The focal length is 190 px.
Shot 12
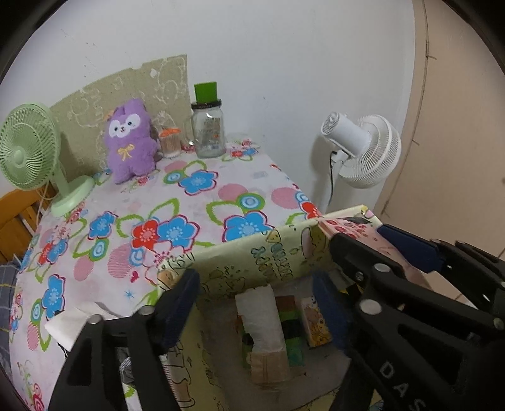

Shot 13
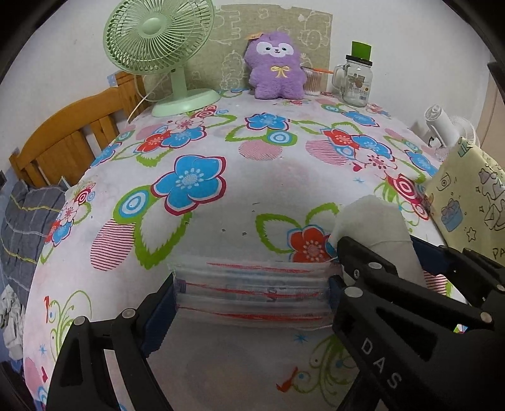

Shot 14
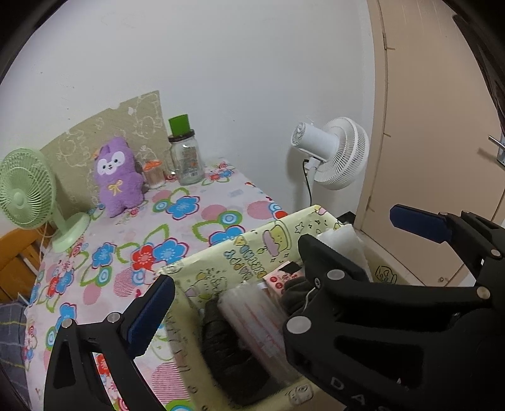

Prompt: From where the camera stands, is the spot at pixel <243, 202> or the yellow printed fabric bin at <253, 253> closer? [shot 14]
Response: The yellow printed fabric bin at <253, 253>

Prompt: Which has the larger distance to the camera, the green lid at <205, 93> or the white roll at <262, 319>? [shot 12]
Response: The green lid

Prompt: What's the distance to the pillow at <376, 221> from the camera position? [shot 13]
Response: 10.7 cm

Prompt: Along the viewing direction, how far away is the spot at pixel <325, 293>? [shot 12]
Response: 7.7 cm

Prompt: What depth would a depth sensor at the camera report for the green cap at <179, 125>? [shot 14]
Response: 41.4 cm

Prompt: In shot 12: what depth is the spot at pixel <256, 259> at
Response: 15.2 cm

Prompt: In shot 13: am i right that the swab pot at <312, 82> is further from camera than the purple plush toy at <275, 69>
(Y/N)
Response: Y

